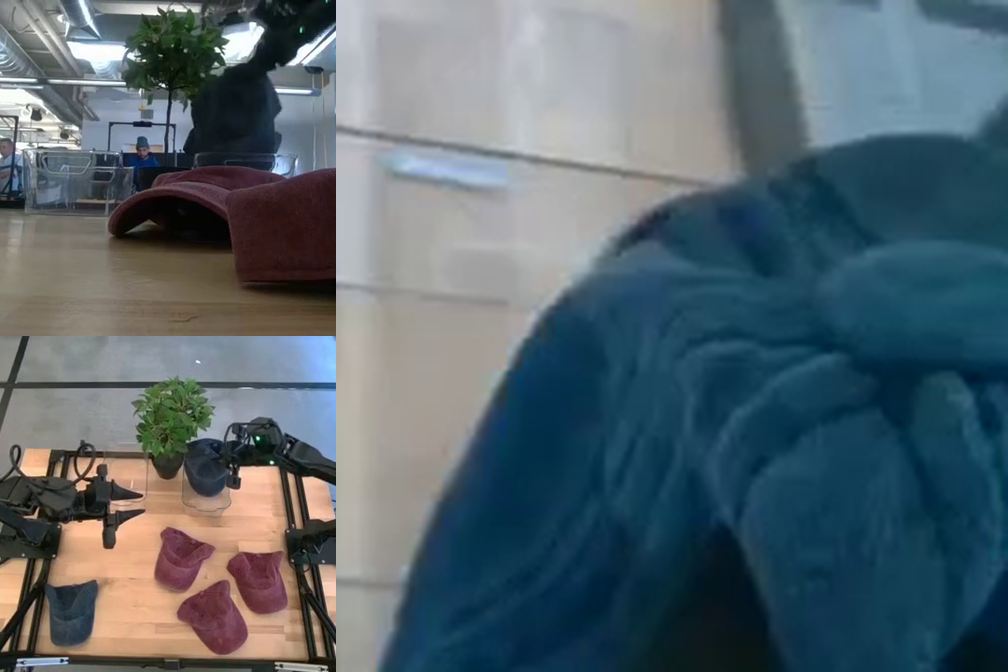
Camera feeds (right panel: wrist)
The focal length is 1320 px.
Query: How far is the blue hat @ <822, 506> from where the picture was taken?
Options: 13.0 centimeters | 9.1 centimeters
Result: 9.1 centimeters
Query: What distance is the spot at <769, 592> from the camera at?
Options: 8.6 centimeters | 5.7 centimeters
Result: 8.6 centimeters
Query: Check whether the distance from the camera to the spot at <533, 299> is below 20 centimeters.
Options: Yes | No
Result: No
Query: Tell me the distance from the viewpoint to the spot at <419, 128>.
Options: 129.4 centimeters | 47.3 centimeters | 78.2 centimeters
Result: 47.3 centimeters
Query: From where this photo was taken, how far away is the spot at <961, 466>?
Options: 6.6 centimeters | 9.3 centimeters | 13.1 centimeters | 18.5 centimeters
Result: 9.3 centimeters
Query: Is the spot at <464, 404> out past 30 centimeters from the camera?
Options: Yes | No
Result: Yes
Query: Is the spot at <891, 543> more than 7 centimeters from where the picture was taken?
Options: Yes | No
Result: Yes
